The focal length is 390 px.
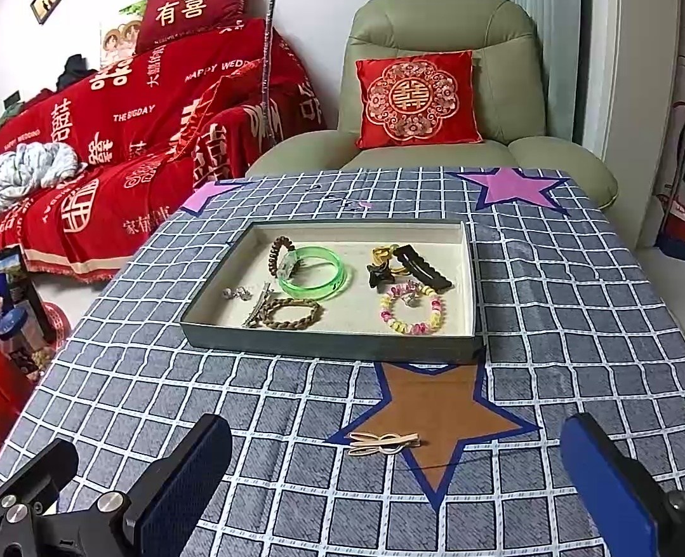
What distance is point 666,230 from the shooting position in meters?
1.250

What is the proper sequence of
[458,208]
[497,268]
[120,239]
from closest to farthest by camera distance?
[497,268] → [458,208] → [120,239]

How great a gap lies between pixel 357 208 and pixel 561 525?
0.509 metres

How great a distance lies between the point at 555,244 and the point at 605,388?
25.0 centimetres

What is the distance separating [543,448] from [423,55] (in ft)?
4.358

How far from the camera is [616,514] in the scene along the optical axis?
55 millimetres

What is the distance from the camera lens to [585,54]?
1075mm

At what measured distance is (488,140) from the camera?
3.911ft

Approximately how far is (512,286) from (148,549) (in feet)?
1.378

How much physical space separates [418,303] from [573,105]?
1.308 meters

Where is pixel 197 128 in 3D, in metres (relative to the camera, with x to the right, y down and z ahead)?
(-0.525, -0.530, 1.249)

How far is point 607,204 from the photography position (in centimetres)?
76.0

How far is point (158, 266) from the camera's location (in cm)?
55.1

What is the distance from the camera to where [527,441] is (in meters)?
0.254

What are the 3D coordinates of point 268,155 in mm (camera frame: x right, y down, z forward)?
(-217, -353, 1073)

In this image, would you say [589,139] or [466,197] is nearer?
[466,197]

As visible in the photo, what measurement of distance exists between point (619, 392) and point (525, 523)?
0.153 meters

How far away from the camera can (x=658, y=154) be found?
3.455 ft

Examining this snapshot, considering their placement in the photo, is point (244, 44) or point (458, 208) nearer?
point (458, 208)

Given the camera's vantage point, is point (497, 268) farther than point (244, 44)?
No

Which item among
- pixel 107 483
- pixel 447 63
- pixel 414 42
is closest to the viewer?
pixel 107 483

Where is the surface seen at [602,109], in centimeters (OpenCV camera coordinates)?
(88.0, -62.1, 105.5)

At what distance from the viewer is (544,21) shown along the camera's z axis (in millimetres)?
1105
